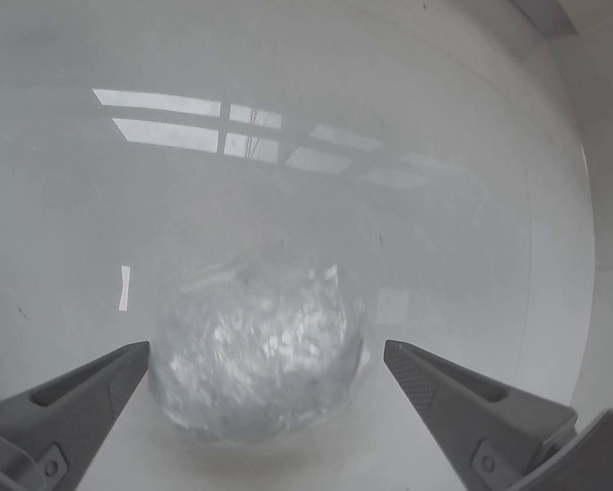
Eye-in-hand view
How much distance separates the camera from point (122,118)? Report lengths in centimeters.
Estimated at 9.3 centimeters.
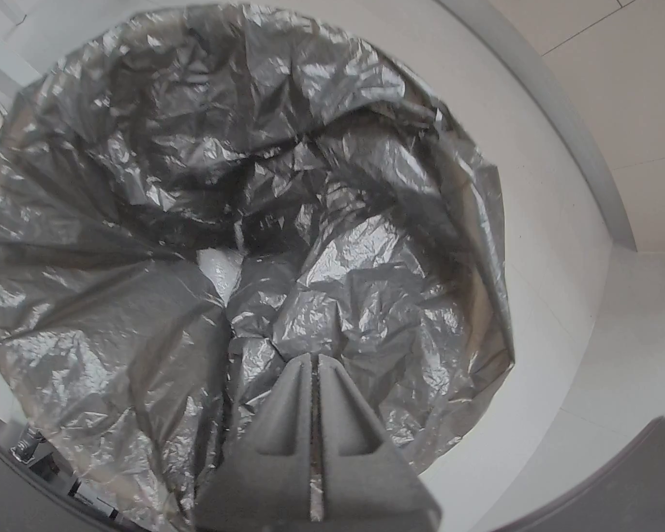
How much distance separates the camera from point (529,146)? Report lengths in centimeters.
Estimated at 46.8 centimeters.
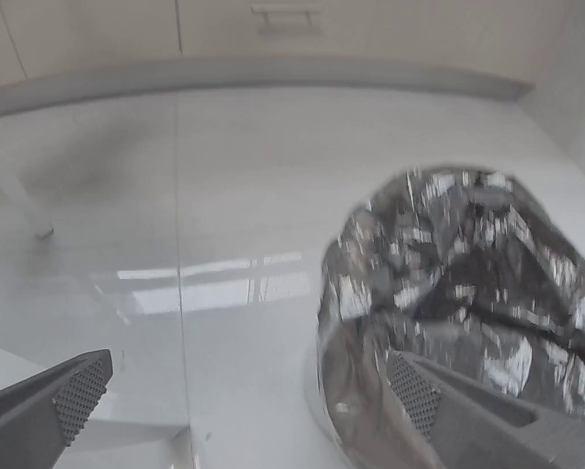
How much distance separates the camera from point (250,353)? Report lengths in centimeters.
Estimated at 36.3 centimeters.
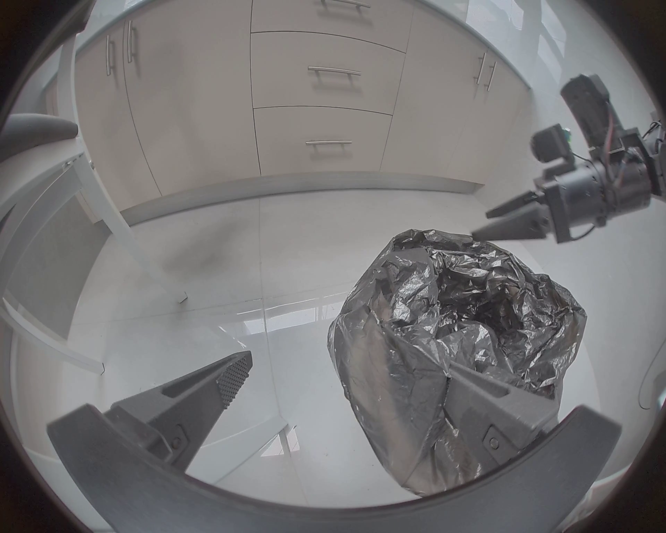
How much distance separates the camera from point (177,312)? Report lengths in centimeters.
Estimated at 34.9 centimeters.
